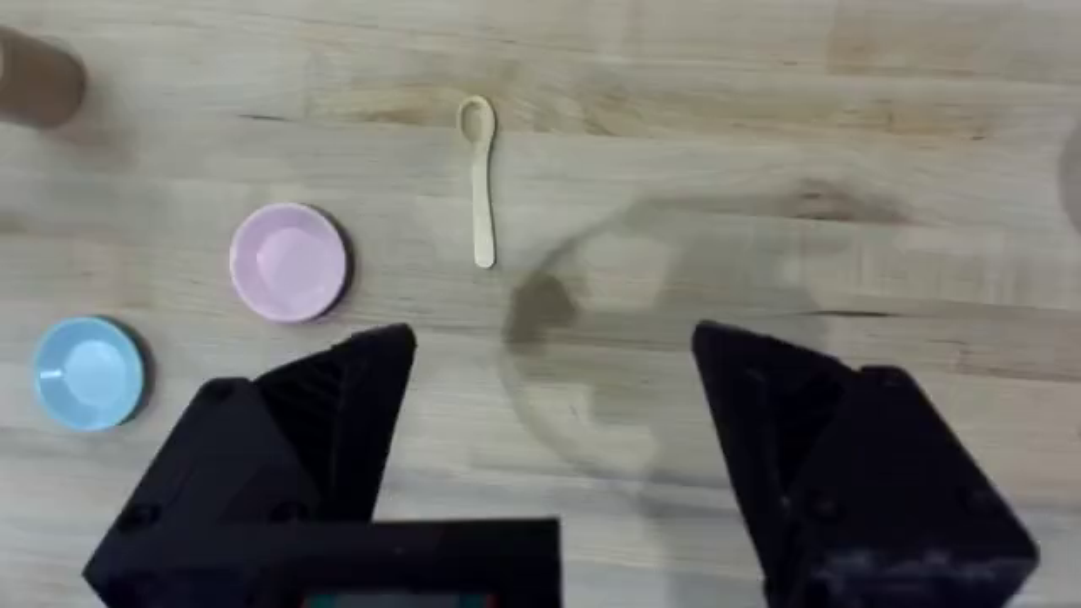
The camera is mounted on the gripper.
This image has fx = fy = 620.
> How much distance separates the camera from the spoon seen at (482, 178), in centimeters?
I'd say 40.1 centimeters.
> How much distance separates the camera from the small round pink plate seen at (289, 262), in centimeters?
I'd say 41.2 centimeters.
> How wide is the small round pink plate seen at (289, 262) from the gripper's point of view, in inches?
Around 3.3 inches, I'd say.
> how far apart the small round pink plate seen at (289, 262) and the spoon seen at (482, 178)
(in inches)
I'd say 5.6 inches.
